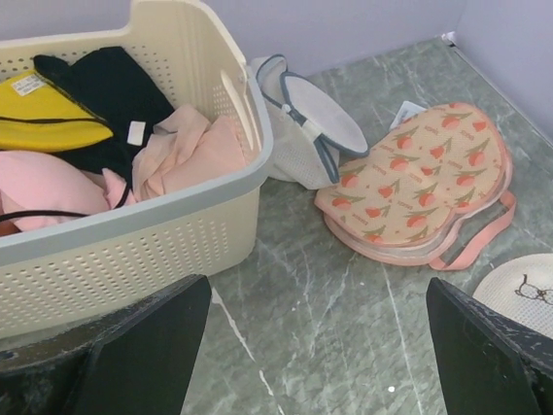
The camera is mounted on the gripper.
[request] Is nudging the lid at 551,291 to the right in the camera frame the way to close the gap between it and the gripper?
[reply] no
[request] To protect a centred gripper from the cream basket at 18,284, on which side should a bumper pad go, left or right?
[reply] left
